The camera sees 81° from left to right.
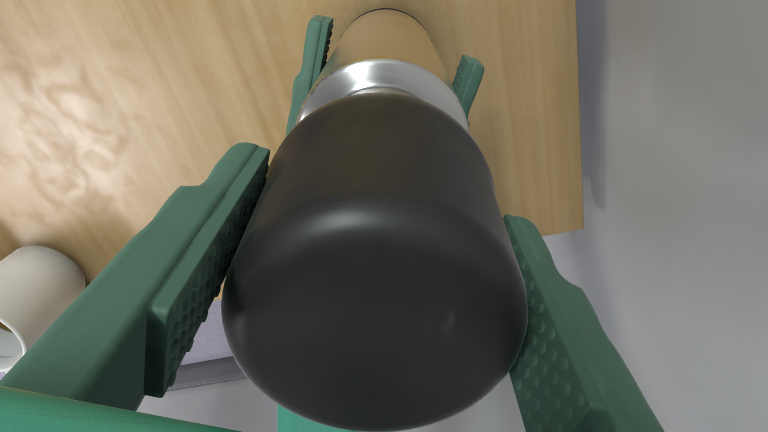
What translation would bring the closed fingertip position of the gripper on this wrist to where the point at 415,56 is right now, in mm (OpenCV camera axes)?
(14, -64, 46)

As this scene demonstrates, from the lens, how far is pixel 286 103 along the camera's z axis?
38.0 cm

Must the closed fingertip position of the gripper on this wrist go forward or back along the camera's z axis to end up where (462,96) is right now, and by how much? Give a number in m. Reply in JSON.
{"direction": "forward", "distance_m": 0.104}

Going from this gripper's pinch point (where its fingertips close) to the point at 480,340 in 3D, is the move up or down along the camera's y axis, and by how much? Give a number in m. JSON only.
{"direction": "down", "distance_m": 0.030}

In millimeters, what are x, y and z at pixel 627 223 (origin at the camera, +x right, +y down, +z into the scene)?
(206, 6, 382)

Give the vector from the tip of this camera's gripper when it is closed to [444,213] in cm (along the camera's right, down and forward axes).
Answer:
(1.2, 0.3, -6.1)

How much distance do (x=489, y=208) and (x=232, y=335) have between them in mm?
63

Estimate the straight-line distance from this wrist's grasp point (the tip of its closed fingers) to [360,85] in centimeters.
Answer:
5.8

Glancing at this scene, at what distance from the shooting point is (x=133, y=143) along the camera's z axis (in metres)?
0.399

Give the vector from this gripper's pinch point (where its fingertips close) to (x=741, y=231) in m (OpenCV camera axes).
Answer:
(0.187, 0.012, 0.089)

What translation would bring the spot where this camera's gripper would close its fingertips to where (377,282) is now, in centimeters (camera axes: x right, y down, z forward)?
(-0.1, 1.7, -5.8)

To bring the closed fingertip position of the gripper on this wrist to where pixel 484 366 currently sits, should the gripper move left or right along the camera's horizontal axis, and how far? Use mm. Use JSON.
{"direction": "right", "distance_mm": 23}

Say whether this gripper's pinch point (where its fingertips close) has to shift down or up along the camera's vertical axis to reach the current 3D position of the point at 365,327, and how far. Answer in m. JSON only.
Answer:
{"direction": "down", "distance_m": 0.027}

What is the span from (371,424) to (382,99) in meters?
0.086

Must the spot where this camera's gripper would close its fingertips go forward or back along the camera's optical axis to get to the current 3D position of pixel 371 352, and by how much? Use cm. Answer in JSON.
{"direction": "back", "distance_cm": 4.9}

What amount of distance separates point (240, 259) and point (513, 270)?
0.055 metres

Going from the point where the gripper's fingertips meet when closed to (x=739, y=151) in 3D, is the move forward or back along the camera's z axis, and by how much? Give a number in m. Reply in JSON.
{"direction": "forward", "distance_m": 0.078}

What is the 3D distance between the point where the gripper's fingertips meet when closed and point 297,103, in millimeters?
131

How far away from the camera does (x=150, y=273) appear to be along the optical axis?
75 millimetres

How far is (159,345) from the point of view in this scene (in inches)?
2.93
